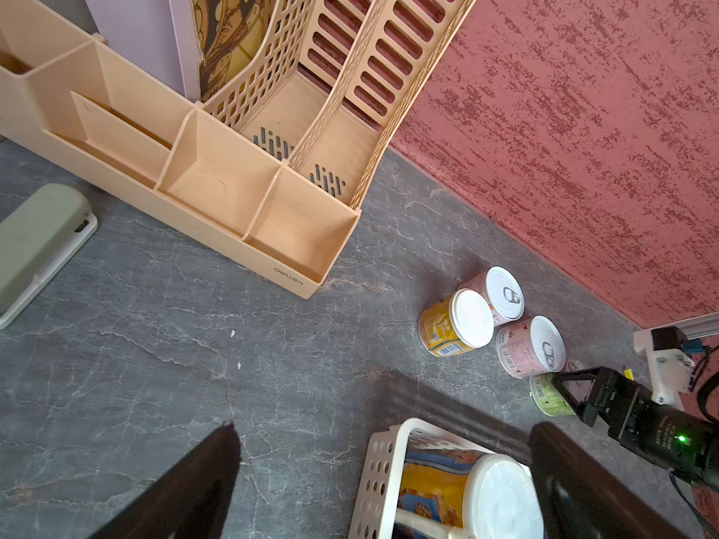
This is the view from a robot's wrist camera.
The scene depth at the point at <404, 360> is 0.37 m.
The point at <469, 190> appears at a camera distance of 0.58 m.
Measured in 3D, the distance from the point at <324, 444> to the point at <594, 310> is 0.65 m.
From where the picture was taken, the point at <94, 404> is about 0.24 m away.
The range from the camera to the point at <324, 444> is 0.30 m.
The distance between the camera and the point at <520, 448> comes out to 0.40 m.
